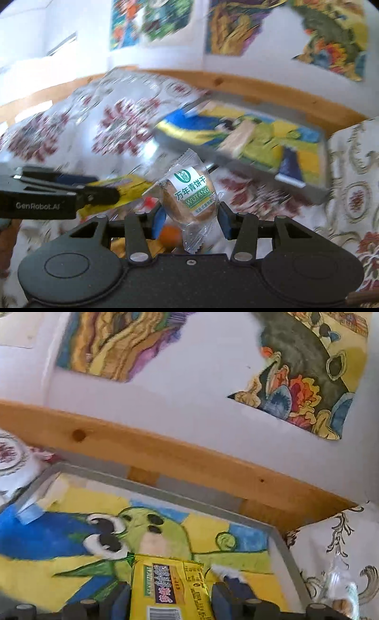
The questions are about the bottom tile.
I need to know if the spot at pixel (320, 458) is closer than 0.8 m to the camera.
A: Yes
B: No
A
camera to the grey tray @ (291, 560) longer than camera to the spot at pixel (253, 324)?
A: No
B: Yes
A
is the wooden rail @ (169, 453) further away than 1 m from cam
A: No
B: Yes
A
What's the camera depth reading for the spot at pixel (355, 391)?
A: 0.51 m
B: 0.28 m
A
